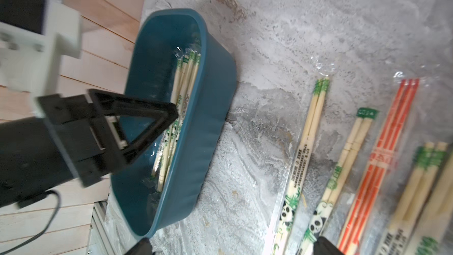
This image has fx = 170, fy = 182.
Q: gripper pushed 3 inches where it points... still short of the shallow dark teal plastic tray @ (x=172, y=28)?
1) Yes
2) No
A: 1) Yes
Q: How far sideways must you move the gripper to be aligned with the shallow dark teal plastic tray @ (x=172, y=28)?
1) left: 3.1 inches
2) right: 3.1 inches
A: 1) left: 3.1 inches
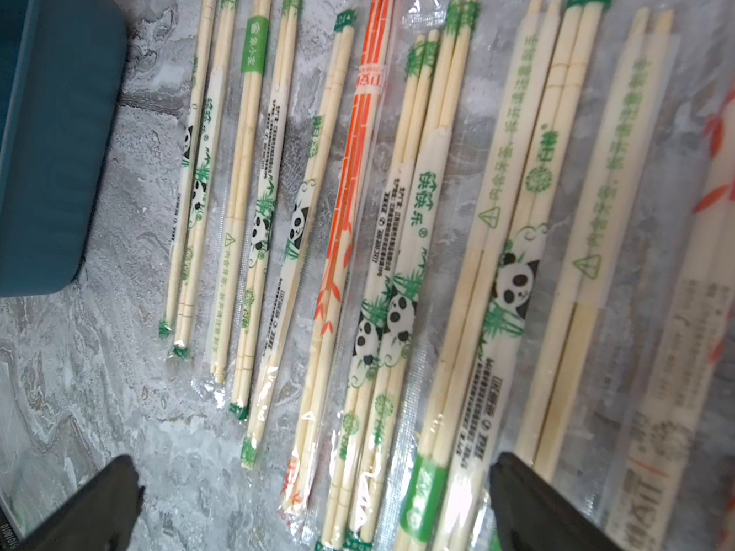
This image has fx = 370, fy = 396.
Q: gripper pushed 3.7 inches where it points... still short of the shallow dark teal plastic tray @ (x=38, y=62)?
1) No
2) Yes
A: 2) Yes
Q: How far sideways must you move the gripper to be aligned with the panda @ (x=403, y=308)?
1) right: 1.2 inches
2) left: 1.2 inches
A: 1) right: 1.2 inches
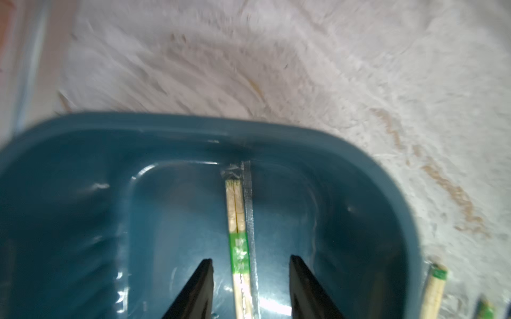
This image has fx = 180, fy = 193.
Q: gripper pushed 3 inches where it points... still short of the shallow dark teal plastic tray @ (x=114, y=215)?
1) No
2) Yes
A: 1) No
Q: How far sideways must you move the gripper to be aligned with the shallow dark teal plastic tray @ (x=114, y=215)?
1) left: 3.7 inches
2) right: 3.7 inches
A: 1) left: 3.7 inches
